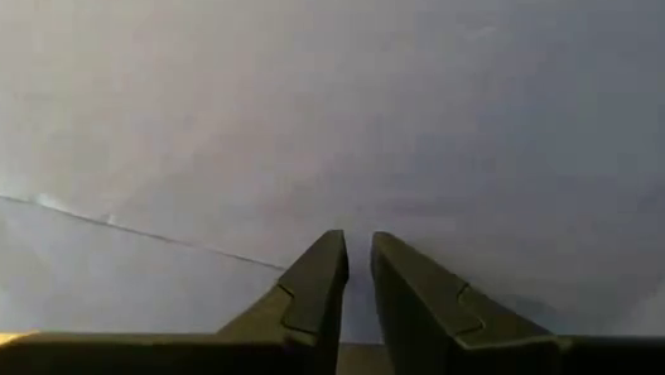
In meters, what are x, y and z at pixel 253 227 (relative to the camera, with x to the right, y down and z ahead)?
(-0.024, 0.012, 0.122)

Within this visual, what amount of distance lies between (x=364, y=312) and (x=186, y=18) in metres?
0.118

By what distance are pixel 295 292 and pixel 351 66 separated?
79mm

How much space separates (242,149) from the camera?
0.421ft

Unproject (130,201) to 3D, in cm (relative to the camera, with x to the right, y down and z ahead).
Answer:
(-6.8, 0.5, 13.4)

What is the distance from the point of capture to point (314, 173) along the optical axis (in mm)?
121

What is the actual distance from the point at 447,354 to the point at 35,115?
0.168 meters

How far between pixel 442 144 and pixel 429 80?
0.065 feet

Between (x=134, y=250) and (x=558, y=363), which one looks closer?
(x=558, y=363)

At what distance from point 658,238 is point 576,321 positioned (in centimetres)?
2.7

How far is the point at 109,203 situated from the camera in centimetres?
13.6

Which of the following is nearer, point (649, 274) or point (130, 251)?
point (649, 274)

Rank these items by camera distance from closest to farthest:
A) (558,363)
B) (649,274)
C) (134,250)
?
(558,363), (649,274), (134,250)

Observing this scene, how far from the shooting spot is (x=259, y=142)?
127mm

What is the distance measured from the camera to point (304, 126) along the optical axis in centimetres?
12.5

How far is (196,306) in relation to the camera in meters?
0.120

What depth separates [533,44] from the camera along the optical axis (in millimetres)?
114

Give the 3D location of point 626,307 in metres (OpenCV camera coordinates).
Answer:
(0.068, 0.028, 0.096)

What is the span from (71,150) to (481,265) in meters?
0.142

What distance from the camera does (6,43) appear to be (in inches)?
6.44

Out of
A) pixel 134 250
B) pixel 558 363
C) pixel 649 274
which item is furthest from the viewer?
pixel 134 250

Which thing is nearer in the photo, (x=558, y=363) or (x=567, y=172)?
(x=558, y=363)

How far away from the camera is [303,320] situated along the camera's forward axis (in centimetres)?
6.1
